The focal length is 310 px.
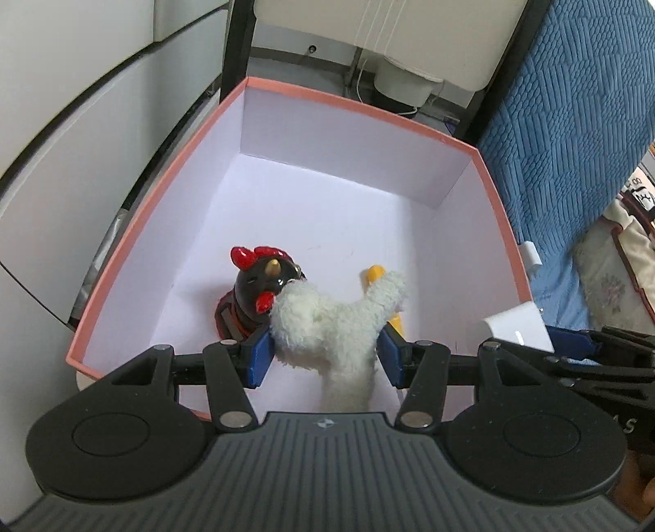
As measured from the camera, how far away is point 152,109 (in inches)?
16.25

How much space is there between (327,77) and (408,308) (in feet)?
5.531

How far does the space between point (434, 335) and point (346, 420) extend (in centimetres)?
29.2

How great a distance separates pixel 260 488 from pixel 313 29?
1.289 ft

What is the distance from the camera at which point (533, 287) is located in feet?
1.344

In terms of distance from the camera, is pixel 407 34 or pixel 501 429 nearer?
pixel 501 429

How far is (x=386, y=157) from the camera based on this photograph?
0.396 meters

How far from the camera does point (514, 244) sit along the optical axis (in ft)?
0.869

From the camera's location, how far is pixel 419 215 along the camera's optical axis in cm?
42.9

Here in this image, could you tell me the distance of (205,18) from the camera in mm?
446

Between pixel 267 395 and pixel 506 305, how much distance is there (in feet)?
0.755

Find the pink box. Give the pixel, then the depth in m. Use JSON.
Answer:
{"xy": [497, 213], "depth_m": 0.301}

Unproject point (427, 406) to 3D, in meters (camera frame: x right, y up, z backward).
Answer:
(0.024, -0.035, -0.065)

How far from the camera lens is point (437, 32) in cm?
27.1

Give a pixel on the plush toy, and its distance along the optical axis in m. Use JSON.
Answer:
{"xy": [331, 323], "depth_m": 0.135}

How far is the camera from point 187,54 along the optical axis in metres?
0.443

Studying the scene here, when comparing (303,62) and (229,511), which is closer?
(229,511)

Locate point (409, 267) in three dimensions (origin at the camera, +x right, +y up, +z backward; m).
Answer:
(0.103, -0.012, -0.371)

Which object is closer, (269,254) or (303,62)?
(269,254)
